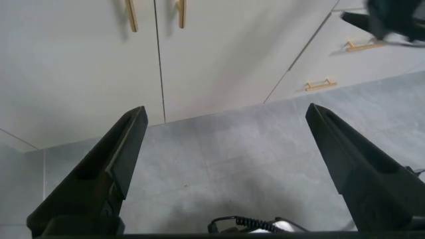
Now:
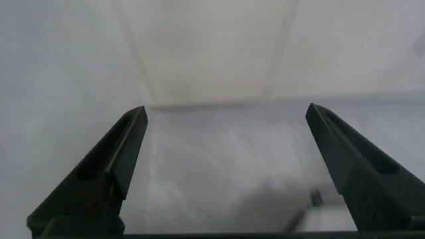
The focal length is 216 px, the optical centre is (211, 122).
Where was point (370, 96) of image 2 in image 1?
[261, 102]
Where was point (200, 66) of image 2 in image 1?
[68, 109]
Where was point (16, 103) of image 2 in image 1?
out of view
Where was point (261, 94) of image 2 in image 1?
[156, 118]
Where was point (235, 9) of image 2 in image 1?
[82, 58]
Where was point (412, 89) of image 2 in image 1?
[292, 91]
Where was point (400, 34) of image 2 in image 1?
[269, 59]
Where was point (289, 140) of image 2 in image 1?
[194, 153]
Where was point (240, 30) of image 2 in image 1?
[100, 75]
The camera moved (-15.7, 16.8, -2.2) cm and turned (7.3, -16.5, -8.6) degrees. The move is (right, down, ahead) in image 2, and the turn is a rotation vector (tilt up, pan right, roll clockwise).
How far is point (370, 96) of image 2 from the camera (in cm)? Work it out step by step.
In image 1: (261, 102)
Lens distortion: small
Without the rotation = (261, 102) rotated by (-7.3, 16.5, 8.6) degrees = (334, 143)
Shift in y = 143 - 96 = 47 px
Pixels from centre = 143 - 122 = 21 px
Depth = (focal length × move down - pixels from centre × move ahead) / shift = (216 × 16.8 - 21 × (-2.2)) / 47 = (3628.8 - (-46.2)) / 47 = 3675 / 47 = 78.2 cm
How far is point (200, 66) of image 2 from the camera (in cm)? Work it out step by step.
In image 1: (68, 109)
Lens distortion: small
Without the rotation = (68, 109) rotated by (-7.3, 16.5, 8.6) degrees = (146, 122)
Shift in y = 122 - 66 = 56 px
Pixels from centre = 122 - 122 = 0 px
Depth = (focal length × move down - pixels from centre × move ahead) / shift = (216 × 16.8 - 0 × (-2.2)) / 56 = (3628.8 - 0) / 56 = 3628.8 / 56 = 64.8 cm
